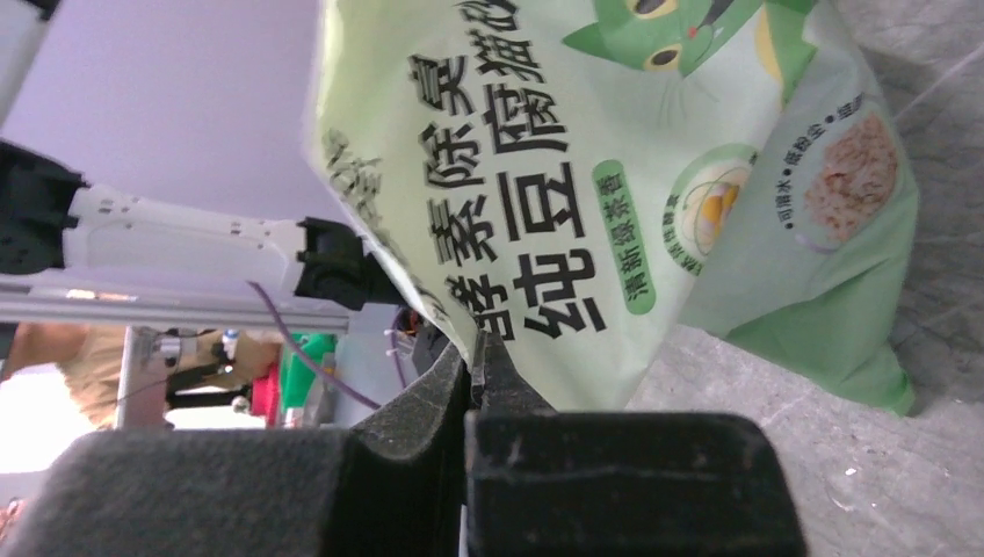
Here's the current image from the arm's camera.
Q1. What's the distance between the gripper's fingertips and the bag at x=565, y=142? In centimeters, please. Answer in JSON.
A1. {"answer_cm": 7.2}

